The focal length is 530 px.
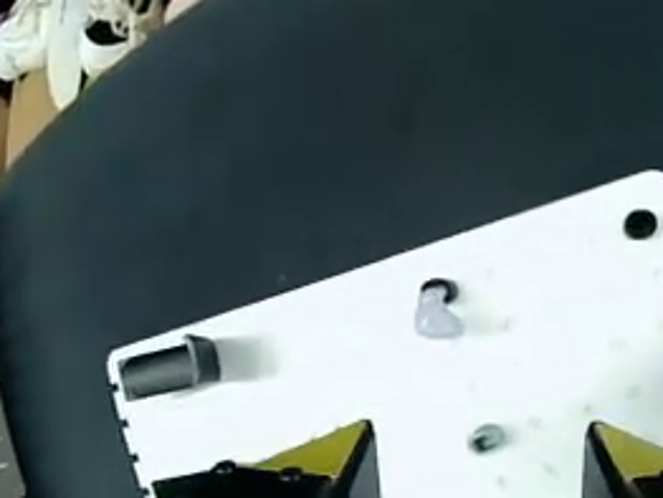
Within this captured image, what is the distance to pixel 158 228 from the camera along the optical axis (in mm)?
287

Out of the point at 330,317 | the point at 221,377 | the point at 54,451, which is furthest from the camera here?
the point at 54,451

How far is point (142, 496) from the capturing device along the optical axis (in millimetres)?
283

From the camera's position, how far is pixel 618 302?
17.6 cm

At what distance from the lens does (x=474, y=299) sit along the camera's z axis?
200 mm

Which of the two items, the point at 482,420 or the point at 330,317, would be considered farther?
the point at 330,317

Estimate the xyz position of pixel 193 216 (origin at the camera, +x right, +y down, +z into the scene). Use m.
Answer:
(-0.074, -0.016, 0.276)

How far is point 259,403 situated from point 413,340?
0.08 m

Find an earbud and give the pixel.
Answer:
[439,312]

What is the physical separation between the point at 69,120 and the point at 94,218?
0.09 m

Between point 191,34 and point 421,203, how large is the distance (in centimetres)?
18.1

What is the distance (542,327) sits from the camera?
188mm

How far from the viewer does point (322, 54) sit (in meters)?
0.25

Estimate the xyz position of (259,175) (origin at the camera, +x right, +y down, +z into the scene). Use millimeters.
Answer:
(-36, -35, 259)

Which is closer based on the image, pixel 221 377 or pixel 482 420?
pixel 482 420

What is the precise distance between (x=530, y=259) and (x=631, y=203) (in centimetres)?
4.5

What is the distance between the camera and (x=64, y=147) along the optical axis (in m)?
0.34

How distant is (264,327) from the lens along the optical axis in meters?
0.24
